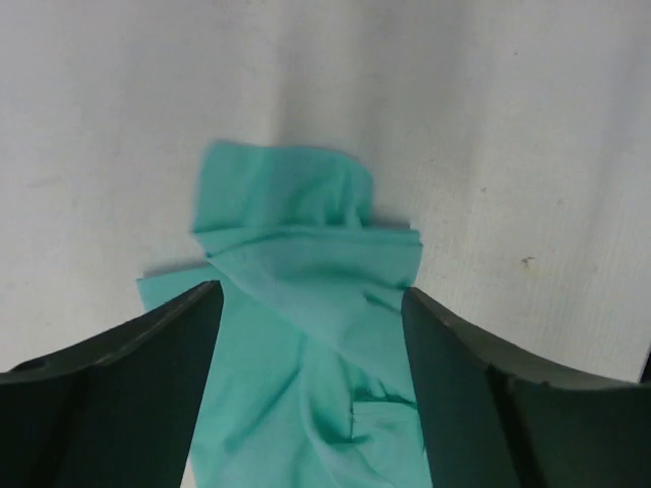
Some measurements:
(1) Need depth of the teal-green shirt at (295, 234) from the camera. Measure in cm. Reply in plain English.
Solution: The teal-green shirt at (295, 234) has a depth from the camera of 27.8 cm.
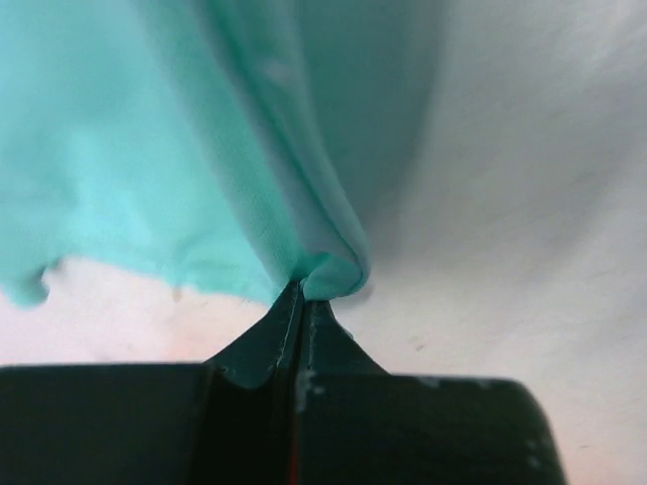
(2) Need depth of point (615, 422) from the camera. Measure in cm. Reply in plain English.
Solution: Point (615, 422) has a depth from the camera of 18.5 cm.
